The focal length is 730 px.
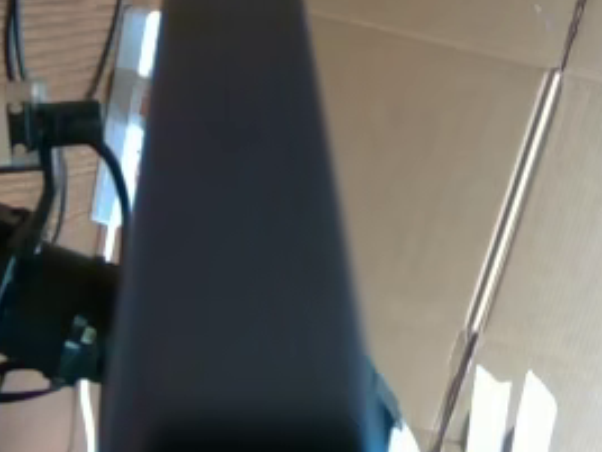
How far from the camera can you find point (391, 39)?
100.5cm

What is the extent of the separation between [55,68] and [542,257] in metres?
0.74

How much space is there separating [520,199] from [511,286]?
0.12 m

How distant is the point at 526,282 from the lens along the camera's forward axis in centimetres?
104.9

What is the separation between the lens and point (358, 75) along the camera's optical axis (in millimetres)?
1020

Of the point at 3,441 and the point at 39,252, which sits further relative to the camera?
the point at 3,441

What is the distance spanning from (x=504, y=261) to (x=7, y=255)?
2.795 feet

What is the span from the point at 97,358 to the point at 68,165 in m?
0.32

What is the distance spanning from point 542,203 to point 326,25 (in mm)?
383

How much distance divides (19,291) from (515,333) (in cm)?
87.4

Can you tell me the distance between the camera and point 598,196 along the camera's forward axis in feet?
3.32

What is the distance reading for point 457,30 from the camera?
99.2 cm

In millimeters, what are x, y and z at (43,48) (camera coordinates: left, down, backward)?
(187, -129, -510)

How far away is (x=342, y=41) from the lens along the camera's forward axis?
39.90 inches

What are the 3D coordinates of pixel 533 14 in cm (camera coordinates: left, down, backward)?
(-30.5, -28.0, -97.5)

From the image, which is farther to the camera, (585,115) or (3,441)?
(585,115)

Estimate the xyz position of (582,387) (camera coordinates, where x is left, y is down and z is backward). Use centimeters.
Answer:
(-39.4, 22.6, -107.4)

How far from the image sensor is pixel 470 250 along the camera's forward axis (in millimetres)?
1050

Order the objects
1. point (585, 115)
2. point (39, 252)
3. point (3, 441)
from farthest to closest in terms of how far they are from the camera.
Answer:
point (585, 115) > point (3, 441) > point (39, 252)

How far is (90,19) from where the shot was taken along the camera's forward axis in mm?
574

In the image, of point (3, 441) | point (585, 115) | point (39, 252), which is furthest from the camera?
point (585, 115)

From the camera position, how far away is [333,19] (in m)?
1.01
